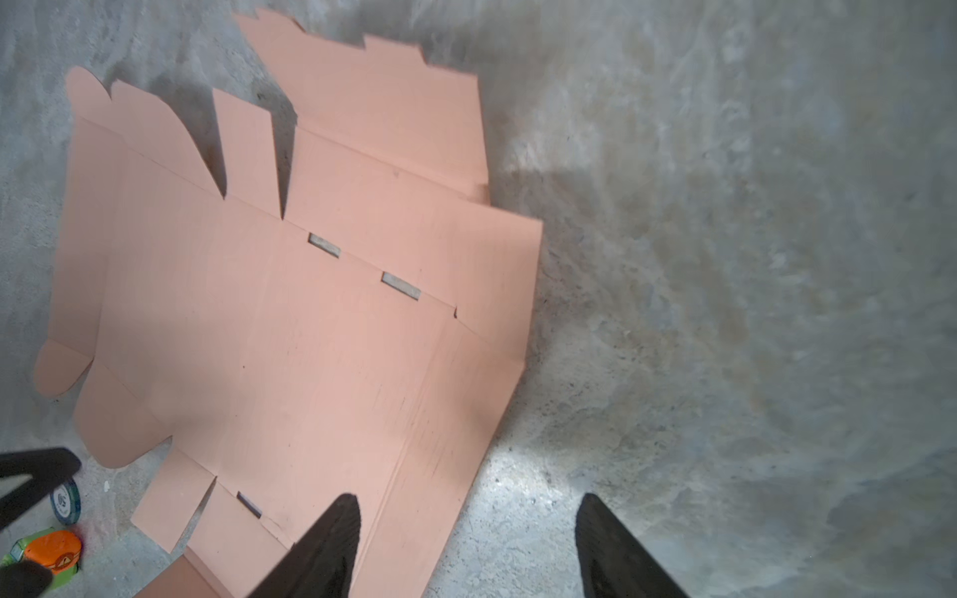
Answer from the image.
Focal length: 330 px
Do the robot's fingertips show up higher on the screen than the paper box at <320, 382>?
No.

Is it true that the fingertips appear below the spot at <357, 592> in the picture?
No.

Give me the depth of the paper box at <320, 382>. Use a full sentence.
The camera is separated from the paper box at <320, 382> by 0.163 m.

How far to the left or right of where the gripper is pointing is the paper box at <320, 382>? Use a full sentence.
The lateral shift required before the jaws line up with the paper box at <320, 382> is 0.066 m to the left.

